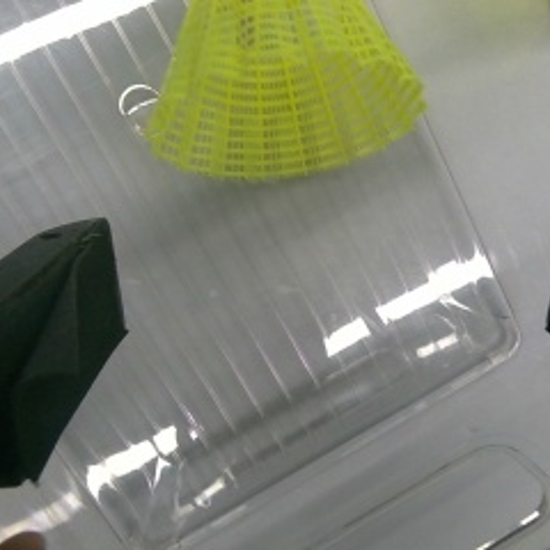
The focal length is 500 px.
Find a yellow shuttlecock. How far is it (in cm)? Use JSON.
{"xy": [292, 88], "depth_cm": 14.1}
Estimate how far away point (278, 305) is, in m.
0.160
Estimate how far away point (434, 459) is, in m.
0.178
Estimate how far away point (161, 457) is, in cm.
16.1
